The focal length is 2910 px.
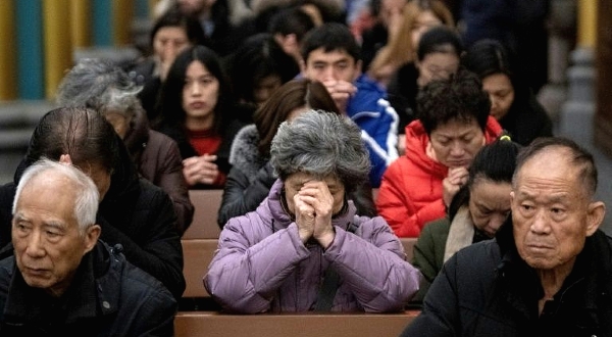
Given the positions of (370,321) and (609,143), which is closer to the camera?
(370,321)

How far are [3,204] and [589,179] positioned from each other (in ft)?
7.64

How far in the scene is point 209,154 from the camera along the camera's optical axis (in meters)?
14.6

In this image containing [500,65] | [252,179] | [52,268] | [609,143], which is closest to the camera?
[52,268]

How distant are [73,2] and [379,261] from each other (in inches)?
444

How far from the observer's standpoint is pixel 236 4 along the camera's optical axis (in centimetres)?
2080

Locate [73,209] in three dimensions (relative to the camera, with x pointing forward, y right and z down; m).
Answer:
(8.96, -0.71, 0.13)

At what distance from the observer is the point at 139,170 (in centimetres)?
1276

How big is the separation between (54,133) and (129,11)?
43.3ft

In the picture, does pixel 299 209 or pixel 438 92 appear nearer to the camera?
pixel 299 209

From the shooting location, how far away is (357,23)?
70.7 feet

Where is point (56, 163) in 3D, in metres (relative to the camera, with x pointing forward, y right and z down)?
(9.06, -0.78, -0.01)

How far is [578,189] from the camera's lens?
870 centimetres

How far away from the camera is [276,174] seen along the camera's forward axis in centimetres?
1018

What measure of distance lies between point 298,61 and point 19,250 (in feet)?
25.8

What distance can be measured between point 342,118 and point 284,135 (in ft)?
1.04

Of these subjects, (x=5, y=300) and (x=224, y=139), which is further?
(x=224, y=139)

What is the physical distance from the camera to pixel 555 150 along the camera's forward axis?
8790 millimetres

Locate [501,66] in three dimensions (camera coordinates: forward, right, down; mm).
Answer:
(14802, 994, -516)

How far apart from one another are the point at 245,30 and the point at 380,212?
700 centimetres

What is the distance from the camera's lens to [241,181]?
12500 millimetres

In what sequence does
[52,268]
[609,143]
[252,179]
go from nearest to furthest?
[52,268] → [252,179] → [609,143]

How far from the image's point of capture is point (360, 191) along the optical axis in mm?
11993
